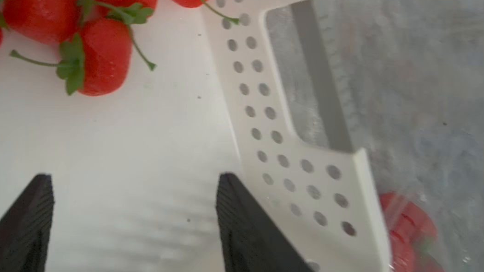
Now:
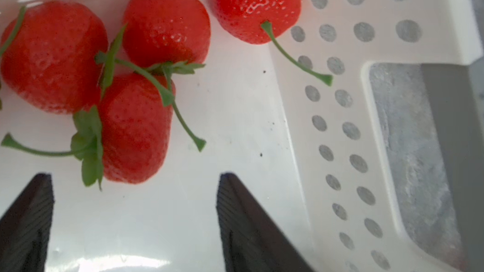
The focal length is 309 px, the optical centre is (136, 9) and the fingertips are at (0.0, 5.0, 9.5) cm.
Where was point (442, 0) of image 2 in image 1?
out of view
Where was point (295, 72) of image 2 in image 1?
[220, 30]
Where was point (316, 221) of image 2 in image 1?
[242, 148]
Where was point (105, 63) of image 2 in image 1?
[84, 5]
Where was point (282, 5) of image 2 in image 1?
out of view
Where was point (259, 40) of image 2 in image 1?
[193, 4]
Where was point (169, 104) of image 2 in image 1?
[129, 38]
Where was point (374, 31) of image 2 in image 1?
out of view
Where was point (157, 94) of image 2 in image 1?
[120, 29]
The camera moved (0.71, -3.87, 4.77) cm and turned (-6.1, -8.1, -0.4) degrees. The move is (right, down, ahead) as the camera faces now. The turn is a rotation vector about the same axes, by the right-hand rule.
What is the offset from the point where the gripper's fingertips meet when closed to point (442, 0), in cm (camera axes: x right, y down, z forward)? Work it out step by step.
Match in image 1: out of view, so can't triangulate
Depth by eye ≈ 10.4 cm
Right of the camera = (x − centre x) × depth ÷ focal length = (442 − 136) × 10.4 ÷ 309 = 10.3 cm
Down from the camera = (y − centre y) × depth ÷ focal length = (0 − 9) × 10.4 ÷ 309 = -0.3 cm
From the fingertips = (right, down, depth) − fingertips = (10.3, -0.3, 10.4) − (0.0, 5.0, 9.5) = (10.3, -5.3, 0.9) cm
Would the fingertips close on that exact spot? no
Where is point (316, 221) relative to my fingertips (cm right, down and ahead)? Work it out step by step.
Match in image 1: (242, 148)
Lens distortion: small
Without the rotation = (242, 148) rotated by (6.1, 8.1, 0.4) degrees = (287, 118)
Shift in y = 118 − 221 = -103 px
Pixels from centre = 118 − 9 = 109 px
Depth = (focal length × move down − pixels from centre × move ahead) ÷ shift = (309 × (-3.87) − 109 × 4.77) ÷ (-103) = (-1195.83 − 519.93) ÷ (-103) = -1715.76 ÷ (-103) = 16.7 cm
Right of the camera ≈ 9.8 cm
Down from the camera ≈ 10.8 cm
From the fingertips = (right, down, depth) − fingertips = (9.8, 10.8, 16.7) − (0.0, 5.0, 9.5) = (9.8, 5.8, 7.2) cm
Would the fingertips close on that exact spot? no
